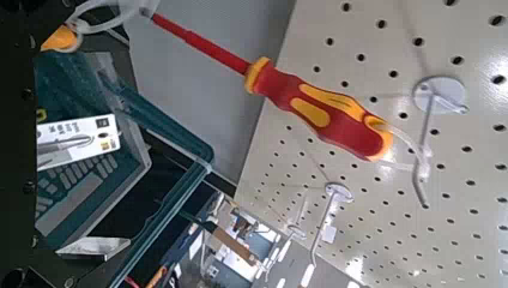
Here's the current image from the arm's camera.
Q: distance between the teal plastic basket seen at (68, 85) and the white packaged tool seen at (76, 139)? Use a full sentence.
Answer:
The white packaged tool seen at (76, 139) lies at a distance from the teal plastic basket seen at (68, 85) of about 6.5 centimetres.
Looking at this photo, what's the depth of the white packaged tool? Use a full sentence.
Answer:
From where the picture was taken, the white packaged tool is about 28.3 centimetres away.
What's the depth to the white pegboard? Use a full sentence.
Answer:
The distance between the lens and the white pegboard is 20.5 centimetres.
